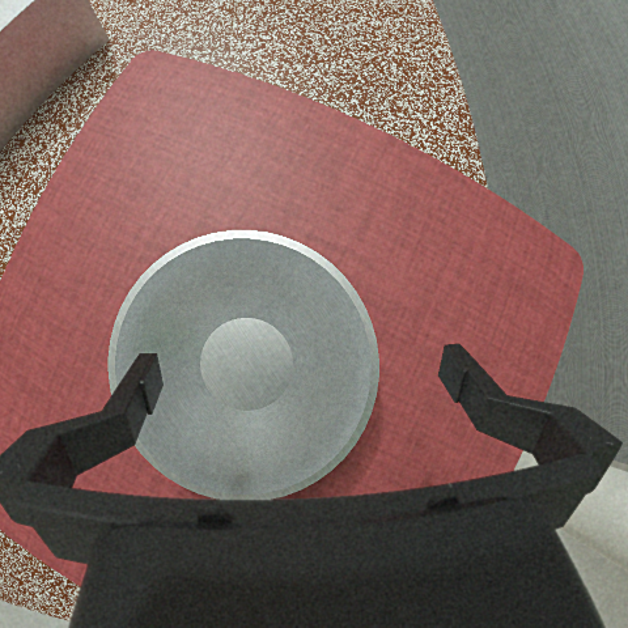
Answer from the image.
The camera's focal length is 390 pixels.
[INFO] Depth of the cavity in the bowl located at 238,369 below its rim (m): 0.036
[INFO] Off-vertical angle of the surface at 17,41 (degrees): 0
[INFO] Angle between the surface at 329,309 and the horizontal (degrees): 50
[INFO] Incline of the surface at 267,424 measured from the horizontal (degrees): 41
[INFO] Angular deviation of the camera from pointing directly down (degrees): 7
